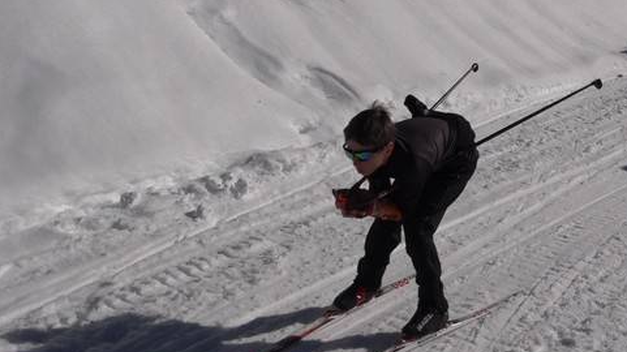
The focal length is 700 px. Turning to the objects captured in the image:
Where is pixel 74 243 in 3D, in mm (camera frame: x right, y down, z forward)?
(-1744, 495, 5206)

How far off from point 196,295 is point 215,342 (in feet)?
1.91

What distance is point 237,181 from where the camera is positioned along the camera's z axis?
20.1 ft

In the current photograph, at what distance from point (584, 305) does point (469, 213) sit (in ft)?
5.52

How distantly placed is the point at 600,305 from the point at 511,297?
0.52 metres

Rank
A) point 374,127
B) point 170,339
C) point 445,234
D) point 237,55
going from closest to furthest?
point 374,127
point 170,339
point 445,234
point 237,55

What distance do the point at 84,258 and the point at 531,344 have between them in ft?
10.2

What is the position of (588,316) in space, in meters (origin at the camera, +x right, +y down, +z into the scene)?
(1.61, 0.82, 3.97)

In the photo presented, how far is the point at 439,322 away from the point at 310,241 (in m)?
1.60

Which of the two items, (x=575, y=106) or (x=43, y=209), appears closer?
(x=43, y=209)

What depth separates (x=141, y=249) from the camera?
5119mm

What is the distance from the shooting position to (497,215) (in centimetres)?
560

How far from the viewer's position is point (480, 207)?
576 centimetres

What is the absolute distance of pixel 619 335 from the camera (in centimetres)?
373

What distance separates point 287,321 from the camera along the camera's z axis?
422 centimetres

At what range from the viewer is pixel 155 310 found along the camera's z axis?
4339 millimetres

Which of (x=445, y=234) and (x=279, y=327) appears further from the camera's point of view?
(x=445, y=234)

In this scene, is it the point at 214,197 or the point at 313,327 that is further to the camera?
the point at 214,197

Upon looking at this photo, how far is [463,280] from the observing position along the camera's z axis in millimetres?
4591

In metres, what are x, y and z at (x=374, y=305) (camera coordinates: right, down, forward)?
(0.38, 0.81, 4.33)

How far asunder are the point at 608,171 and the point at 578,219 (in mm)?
1327

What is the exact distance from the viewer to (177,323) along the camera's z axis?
4182 mm

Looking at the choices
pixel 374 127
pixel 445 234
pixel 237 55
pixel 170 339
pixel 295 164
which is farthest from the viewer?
pixel 237 55
